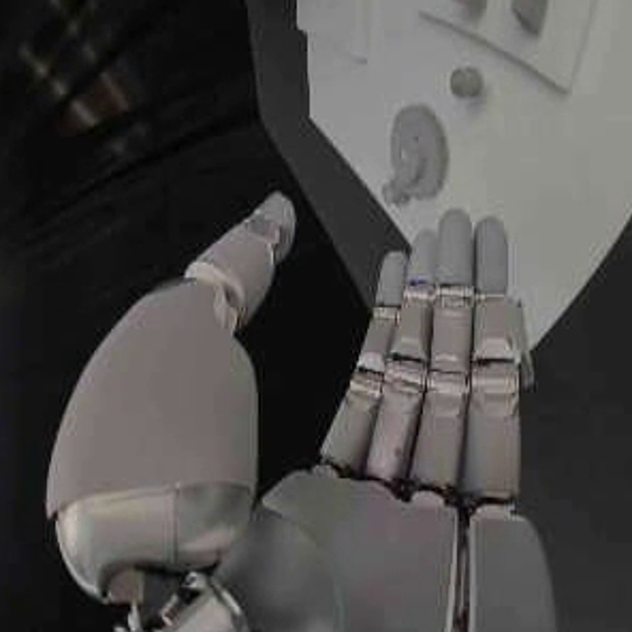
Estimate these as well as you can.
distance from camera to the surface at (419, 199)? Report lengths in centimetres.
About 22 centimetres.

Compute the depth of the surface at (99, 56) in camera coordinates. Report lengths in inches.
33 inches or so.

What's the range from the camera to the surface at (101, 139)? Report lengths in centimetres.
It's roughly 106 centimetres from the lens.

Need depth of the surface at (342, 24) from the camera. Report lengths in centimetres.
It's roughly 20 centimetres from the lens.

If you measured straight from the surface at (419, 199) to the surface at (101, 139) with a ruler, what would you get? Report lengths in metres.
About 1.51 metres.

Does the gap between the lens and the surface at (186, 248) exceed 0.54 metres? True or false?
True.

